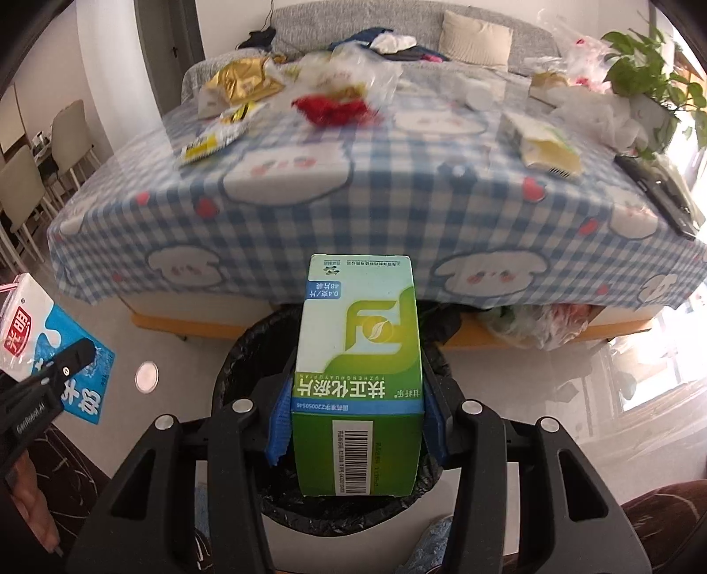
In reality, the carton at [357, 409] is 4.7 cm wide.
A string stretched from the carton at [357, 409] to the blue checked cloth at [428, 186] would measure 15.3 cm.
